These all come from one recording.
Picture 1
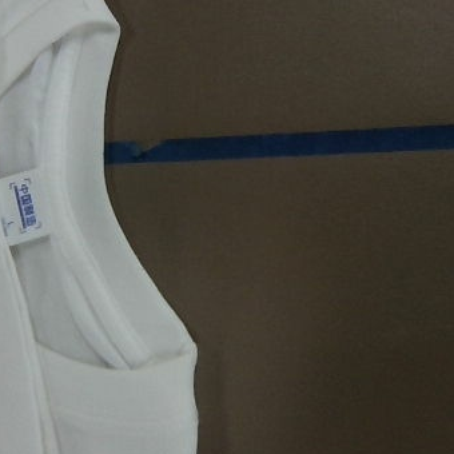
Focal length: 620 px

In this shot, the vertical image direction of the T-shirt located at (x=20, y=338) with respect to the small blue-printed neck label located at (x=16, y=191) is down.
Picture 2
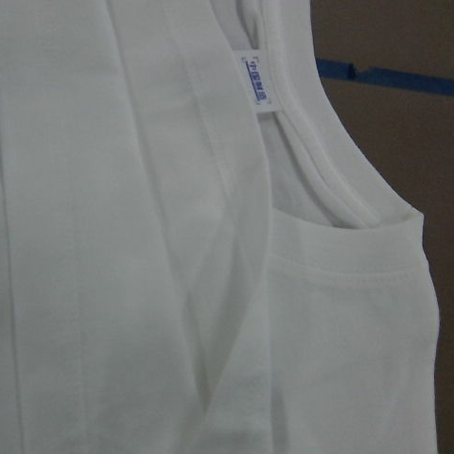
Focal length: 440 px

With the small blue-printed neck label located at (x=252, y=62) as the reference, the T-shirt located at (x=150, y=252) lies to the left in the picture.
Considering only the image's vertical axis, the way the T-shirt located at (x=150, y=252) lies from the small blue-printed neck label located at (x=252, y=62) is down.
